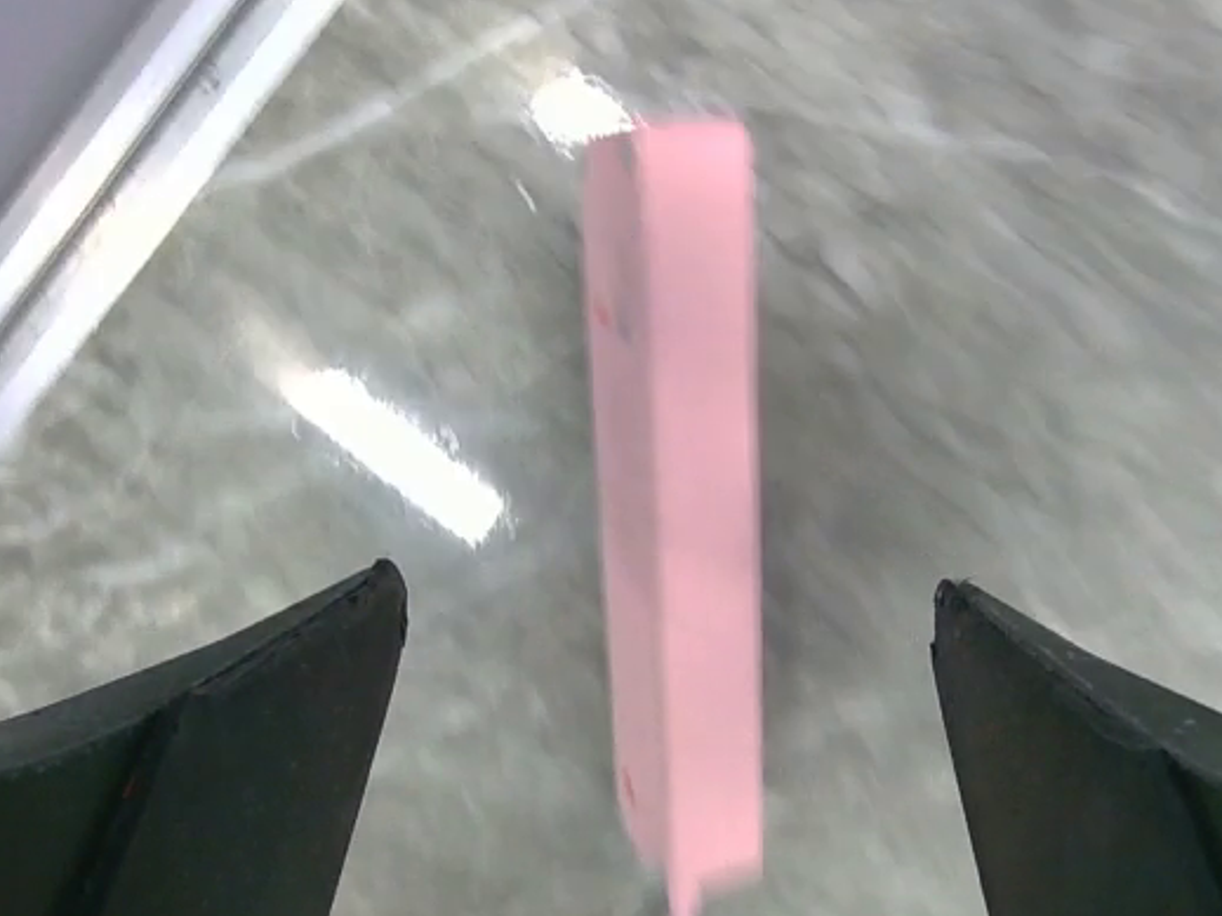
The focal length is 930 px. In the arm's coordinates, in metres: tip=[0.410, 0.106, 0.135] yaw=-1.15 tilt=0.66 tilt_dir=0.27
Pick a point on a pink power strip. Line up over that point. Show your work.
Pink power strip: pixel (667, 231)
Going straight down, the gripper lands at: (645, 493)
Error right in the picture ≈ 0.005 m
Error up in the picture ≈ 0.060 m
Picture right, in the arm's axes = (cos(yaw), sin(yaw)) = (cos(-1.15), sin(-1.15)) = (0.408, -0.913)
Picture up, in the arm's axes = (-sin(yaw), cos(yaw)) = (0.913, 0.408)
Move = error right * picture right + error up * picture up = 0.005 * (0.408, -0.913) + 0.060 * (0.913, 0.408) = (0.057, 0.020) m
Target = tip + move = (0.410, 0.106) + (0.057, 0.020) = (0.467, 0.126) m
Distance to move = sqrt(0.057^2 + 0.020^2) = 0.060 m
Lined up before moving (within 0.02 m)? 0.060 >= 0.02, so no
